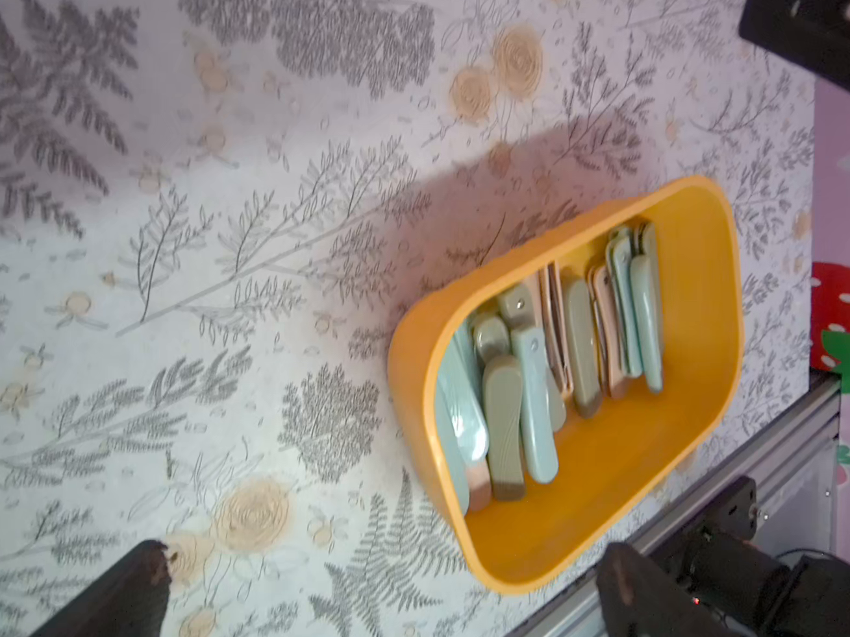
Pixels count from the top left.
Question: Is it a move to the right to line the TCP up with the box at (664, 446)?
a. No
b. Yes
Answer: b.

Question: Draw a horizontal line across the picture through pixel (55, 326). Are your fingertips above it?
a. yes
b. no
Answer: b.

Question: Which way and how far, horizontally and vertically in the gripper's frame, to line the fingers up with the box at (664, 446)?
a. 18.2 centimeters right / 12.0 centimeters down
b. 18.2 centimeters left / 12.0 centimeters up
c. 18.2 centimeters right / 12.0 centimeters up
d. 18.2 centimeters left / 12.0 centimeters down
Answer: a.

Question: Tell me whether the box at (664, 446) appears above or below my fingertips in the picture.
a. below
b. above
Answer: b.

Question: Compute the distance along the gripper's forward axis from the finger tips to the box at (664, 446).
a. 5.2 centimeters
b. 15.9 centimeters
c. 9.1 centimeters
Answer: b.

